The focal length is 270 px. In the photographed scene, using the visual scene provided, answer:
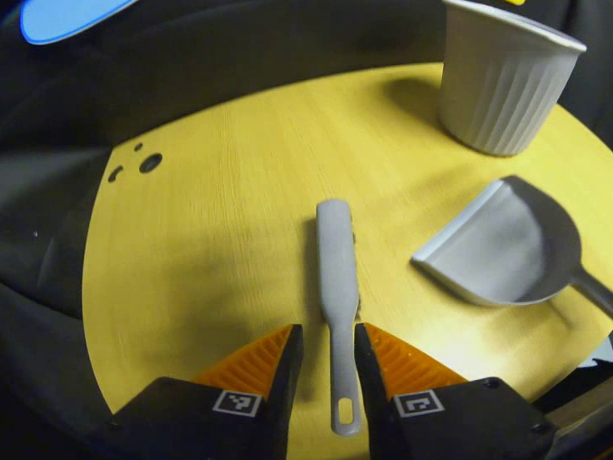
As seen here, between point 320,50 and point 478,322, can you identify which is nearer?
point 478,322

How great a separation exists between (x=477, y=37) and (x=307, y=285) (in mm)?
407

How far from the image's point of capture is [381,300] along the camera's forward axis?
265 mm

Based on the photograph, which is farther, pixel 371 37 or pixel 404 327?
pixel 371 37

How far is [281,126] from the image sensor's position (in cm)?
41.4

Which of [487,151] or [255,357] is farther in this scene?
[487,151]

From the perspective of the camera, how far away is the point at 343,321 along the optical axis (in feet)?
0.647

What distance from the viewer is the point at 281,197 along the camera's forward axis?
0.350 metres

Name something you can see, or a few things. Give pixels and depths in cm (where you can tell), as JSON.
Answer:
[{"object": "small broom", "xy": [337, 271]}, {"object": "round yellow desktop", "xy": [196, 255], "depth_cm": 33.3}]

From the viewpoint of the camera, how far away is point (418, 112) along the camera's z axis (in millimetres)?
409

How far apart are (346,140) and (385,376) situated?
37.2 centimetres

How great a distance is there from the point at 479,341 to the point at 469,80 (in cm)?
38.3

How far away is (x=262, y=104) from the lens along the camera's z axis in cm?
44.9

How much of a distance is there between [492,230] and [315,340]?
0.270 metres

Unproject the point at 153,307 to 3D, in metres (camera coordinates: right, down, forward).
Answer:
(-0.208, 0.123, 0.305)

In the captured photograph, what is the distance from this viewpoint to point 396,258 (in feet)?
0.940

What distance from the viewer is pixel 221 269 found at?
31.8cm

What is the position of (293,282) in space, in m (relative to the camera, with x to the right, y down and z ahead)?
(-0.015, 0.068, 0.297)
